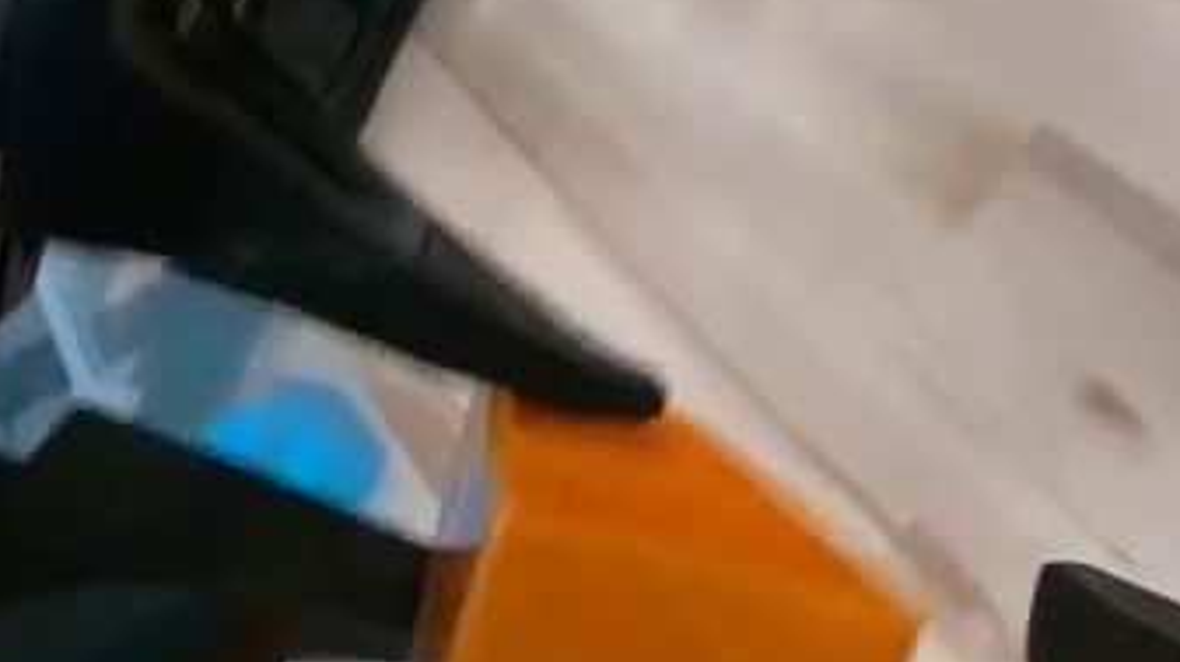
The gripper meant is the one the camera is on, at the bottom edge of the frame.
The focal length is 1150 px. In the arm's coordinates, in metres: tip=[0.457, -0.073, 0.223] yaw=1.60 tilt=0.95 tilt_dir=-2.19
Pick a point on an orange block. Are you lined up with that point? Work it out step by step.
Orange block: pixel (663, 646)
Going straight down, the gripper lands at: (686, 623)
Offset right in the picture ≈ 0.014 m (as if seen from straight overhead; perspective puts the point's pixel left of the landing spot)
Offset up in the picture ≈ -0.002 m
Picture right, in the arm's axes = (cos(yaw), sin(yaw)) = (cos(1.60), sin(1.60)) = (-0.029, 1.000)
Picture up, in the arm's axes = (-sin(yaw), cos(yaw)) = (-1.000, -0.029)
Move = offset right × picture right + offset up × picture up = 0.014 × (-0.029, 1.000) + (-0.002) × (-1.000, -0.029) = (0.002, 0.014) m
Target = tip + move = (0.457, -0.073) + (0.002, 0.014) = (0.459, -0.059) m
Distance to move = √(0.002² + 0.014²) = 0.014 m
Lined up (within 0.02 m)? 0.014 < 0.02, so yes
